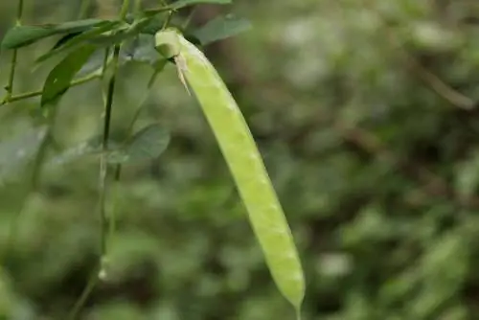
Roughly how long would you say the long pea pod seen at (239, 160) is? No need to be exact.
The true length of the long pea pod seen at (239, 160), not its pixel size, is 9 centimetres.

Find the distance between the long pea pod seen at (239, 160) and the camera. No need to be exact.
The long pea pod seen at (239, 160) lies at roughly 41 centimetres from the camera.

